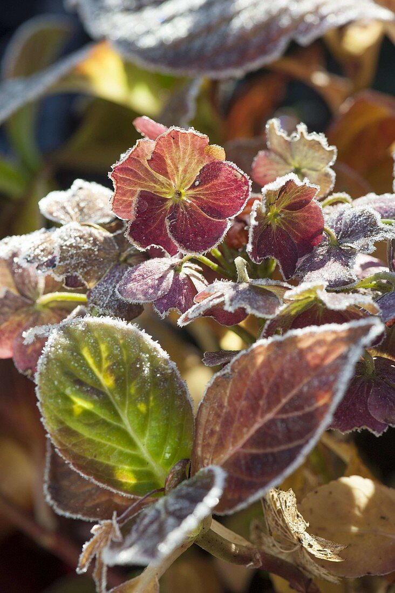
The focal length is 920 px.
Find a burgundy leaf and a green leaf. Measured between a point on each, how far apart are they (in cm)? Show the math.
Burgundy leaf: at (276, 407), depth ~ 22.6 cm
Green leaf: at (114, 404), depth ~ 25.3 cm
Difference in the image plane ~ 4.2 cm
Depth difference = 25.3 - 22.6 = 2.7 cm
Distance = sqrt(difference in the image plane**2 + depth difference**2) = sqrt(4.2**2 + 2.7**2) = 5.0 cm
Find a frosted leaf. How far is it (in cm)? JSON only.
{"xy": [168, 521], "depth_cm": 21.4}
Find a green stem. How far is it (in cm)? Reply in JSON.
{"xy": [61, 297], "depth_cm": 27.9}
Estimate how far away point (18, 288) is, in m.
0.288
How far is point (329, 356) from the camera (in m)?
0.217
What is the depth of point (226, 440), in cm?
23.7
